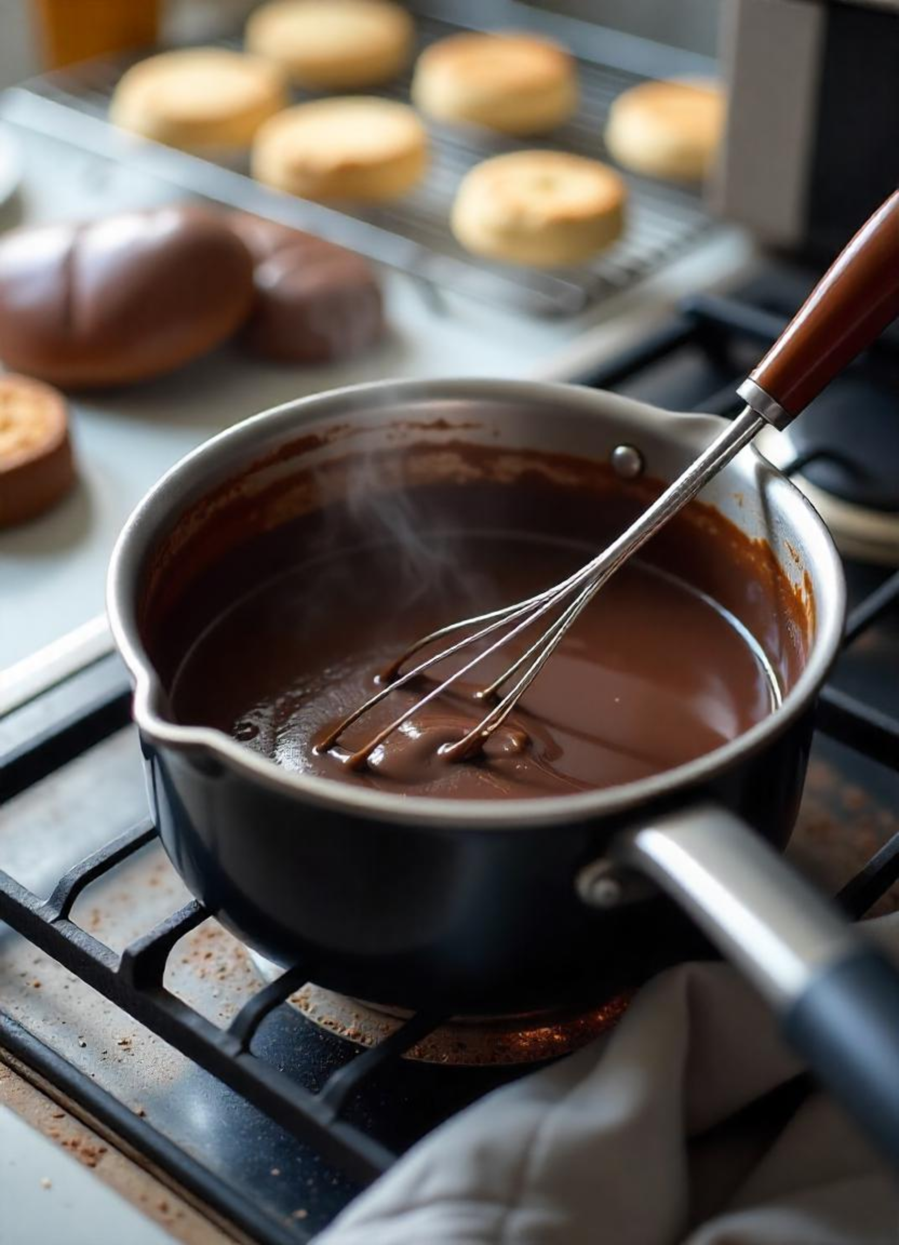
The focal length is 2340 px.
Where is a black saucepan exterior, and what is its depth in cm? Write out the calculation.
Location: (458, 859)
Endpoints: (244, 939), (792, 490)
Size in the image = √((792 − 244)² + (939 − 490)²) = 708 px
Real size ≈ 15.2 cm
Depth = focal length × real size ÷ size in the image = 2340 × 15.2 ÷ 708 = 50.2 cm
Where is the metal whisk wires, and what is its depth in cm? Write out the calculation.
Location: (530, 615)
Endpoints: (351, 764), (762, 424)
Size in the image = √((762 − 351)² + (764 − 424)²) = 533 px
Real size ≈ 12.8 cm
Depth = focal length × real size ÷ size in the image = 2340 × 12.8 ÷ 533 = 56.2 cm
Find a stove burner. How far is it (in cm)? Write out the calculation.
Location: (454, 1033)
Endpoints: (259, 974), (606, 1030)
Size in the image = √((606 − 259)² + (1030 − 974)²) = 351 px
Real size ≈ 8.4 cm
Depth = focal length × real size ÷ size in the image = 2340 × 8.4 ÷ 351 = 56.0 cm
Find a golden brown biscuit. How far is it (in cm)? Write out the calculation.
Location: (199, 99)
Endpoints: (109, 105), (287, 93)
Size in the image = √((287 − 109)² + (105 − 93)²) = 178 px
Real size ≈ 7.1 cm
Depth = focal length × real size ÷ size in the image = 2340 × 7.1 ÷ 178 = 93.3 cm
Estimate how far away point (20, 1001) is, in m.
0.574
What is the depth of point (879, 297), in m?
0.540
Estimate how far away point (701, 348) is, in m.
0.800
